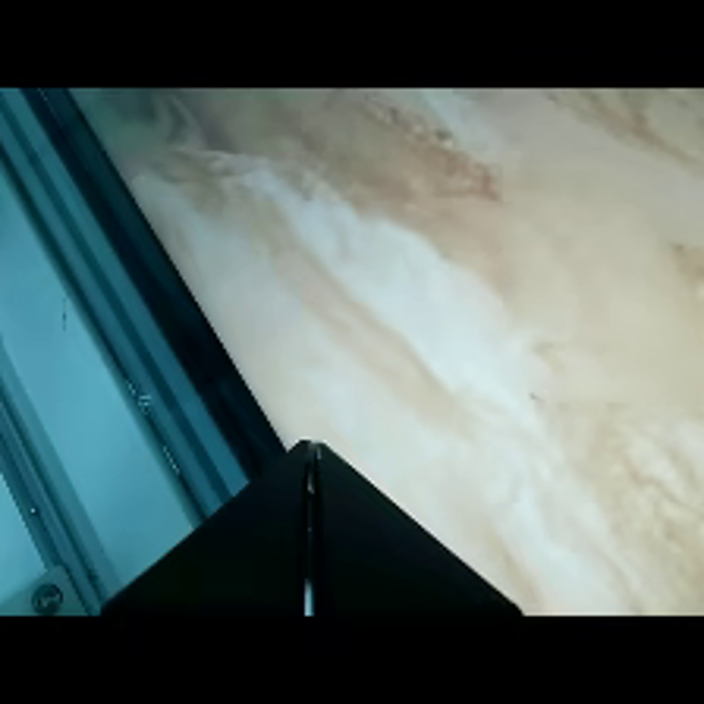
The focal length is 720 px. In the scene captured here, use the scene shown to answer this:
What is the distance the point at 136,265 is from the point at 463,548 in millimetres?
288

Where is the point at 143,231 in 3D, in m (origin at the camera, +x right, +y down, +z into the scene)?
(-0.114, -0.112, 0.504)

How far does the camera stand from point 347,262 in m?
0.446

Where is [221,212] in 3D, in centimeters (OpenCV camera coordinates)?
(-5.7, -12.0, 48.4)

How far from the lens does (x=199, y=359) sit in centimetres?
47.1

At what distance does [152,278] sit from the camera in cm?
49.4

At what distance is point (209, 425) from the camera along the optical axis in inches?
18.12

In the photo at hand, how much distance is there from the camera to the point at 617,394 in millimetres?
379

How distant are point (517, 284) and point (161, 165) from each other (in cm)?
26.2

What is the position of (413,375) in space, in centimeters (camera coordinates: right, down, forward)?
(6.3, -0.9, 42.0)

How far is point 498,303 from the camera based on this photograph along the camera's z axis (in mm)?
409

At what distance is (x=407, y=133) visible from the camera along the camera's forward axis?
44.6 centimetres

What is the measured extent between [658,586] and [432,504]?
0.118 m

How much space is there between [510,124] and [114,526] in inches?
13.78

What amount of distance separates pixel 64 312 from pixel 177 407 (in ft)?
0.390

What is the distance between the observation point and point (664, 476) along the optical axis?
36.6cm

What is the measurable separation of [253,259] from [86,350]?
13.6 cm

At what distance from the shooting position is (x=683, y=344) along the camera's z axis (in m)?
0.373

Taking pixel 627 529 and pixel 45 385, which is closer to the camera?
pixel 627 529
